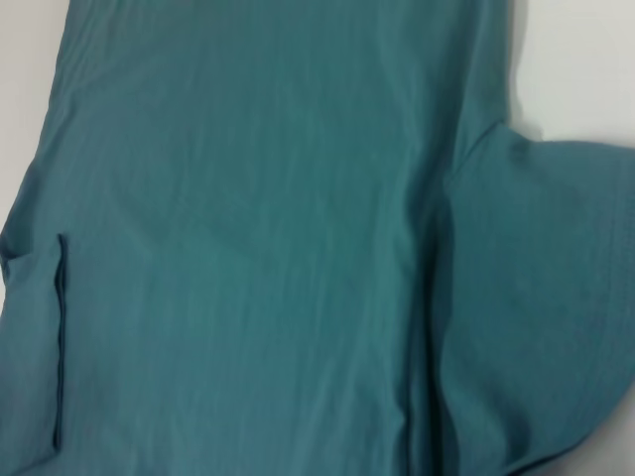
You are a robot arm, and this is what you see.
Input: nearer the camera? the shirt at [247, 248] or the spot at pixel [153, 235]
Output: Should be the shirt at [247, 248].
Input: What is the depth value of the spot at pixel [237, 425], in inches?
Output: Maybe 12.4 in.
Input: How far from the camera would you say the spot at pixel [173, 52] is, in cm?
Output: Its depth is about 49.0 cm.
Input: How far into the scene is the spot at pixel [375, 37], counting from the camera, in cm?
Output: About 32.4 cm.
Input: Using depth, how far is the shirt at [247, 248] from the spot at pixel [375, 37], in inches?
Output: The distance is about 5.4 in.
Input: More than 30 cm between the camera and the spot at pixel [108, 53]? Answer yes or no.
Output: yes
